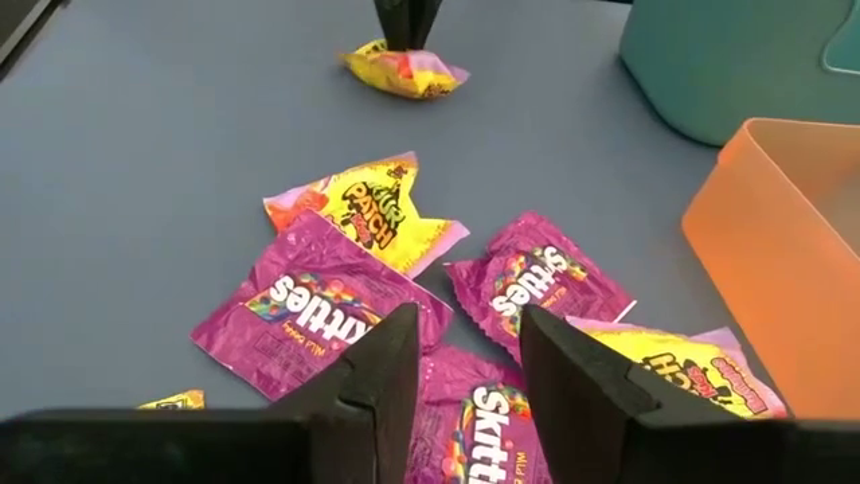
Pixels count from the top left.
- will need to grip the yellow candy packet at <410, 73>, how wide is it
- Approximately 2.7 cm
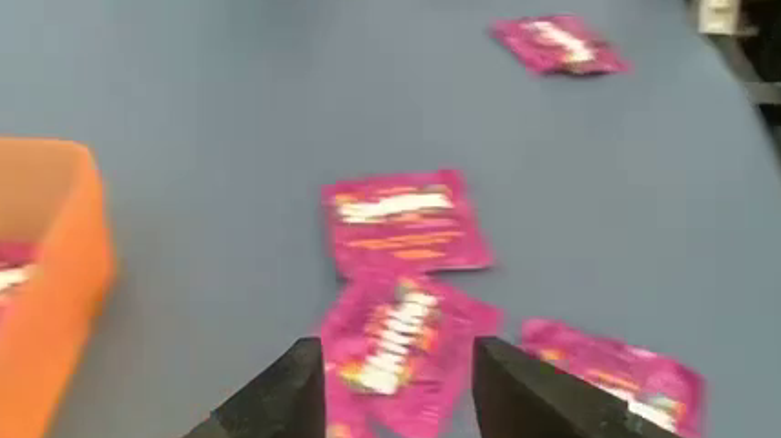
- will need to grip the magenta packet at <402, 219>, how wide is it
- Approximately 8.1 cm
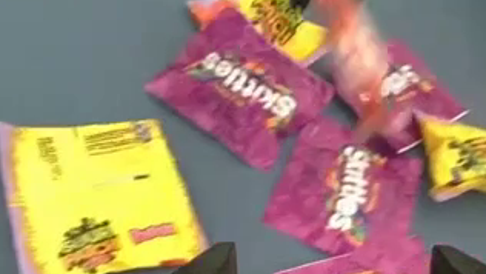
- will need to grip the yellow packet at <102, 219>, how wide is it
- Approximately 7.2 cm
